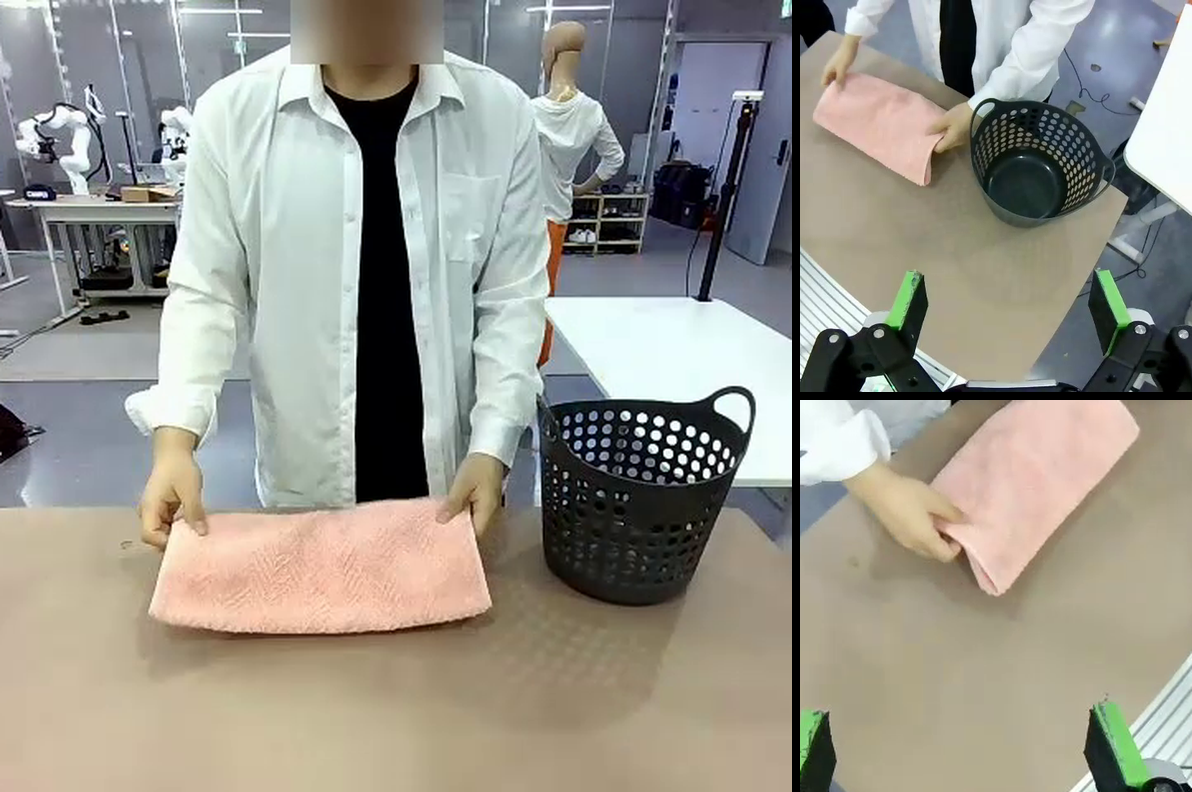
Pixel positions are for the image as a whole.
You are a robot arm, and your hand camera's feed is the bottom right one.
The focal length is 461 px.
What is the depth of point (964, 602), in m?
0.714
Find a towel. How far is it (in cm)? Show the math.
Location: (1039, 474)
Opposite edges: (977, 431), (1072, 512)
Size in the image = sqrt((1072 - 977)**2 + (512 - 431)**2) = 125 px
Physical size ~ 19.6 cm
Distance from the camera = focal length * physical size / size in the image = 461 * 19.6 / 125 = 72.3 cm
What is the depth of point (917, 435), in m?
0.789
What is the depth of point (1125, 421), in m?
0.709
